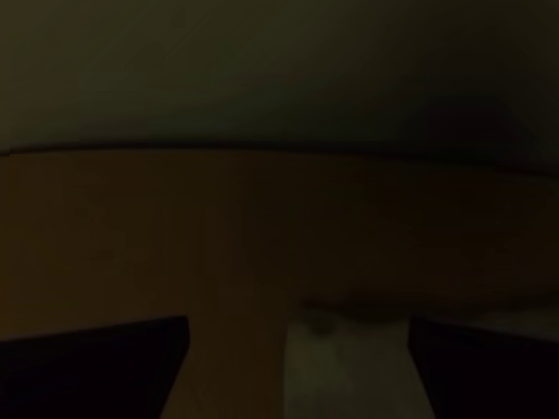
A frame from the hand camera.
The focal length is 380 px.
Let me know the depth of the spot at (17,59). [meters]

The spot at (17,59) sits about 0.180 m away.

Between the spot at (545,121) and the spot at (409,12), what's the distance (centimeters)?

Around 14.8 cm, point to point.

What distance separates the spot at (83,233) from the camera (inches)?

Somewhere near 8.2 in.

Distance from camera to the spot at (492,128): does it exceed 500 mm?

No

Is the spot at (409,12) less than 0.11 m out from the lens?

No

